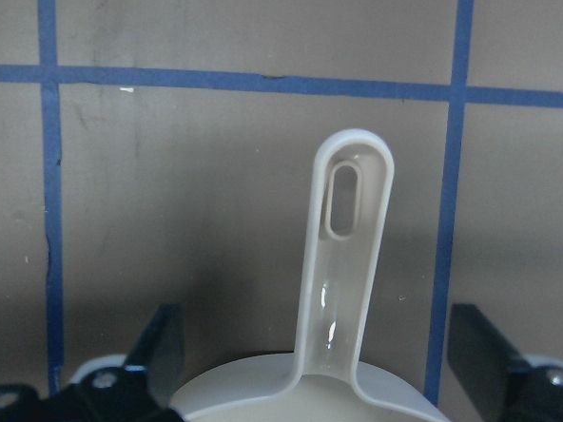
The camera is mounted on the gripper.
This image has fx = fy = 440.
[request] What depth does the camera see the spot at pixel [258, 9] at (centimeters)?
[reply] It's about 25.7 centimeters away.
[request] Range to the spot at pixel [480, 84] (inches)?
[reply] Somewhere near 10.4 inches.
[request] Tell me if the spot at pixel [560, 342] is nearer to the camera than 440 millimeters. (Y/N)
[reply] Y
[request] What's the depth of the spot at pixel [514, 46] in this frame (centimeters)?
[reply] Looks like 26.5 centimeters.
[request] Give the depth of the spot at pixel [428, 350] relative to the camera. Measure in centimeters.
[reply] That's 27.5 centimeters.
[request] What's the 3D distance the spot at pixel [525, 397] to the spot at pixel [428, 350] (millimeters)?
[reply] Around 191 millimeters.
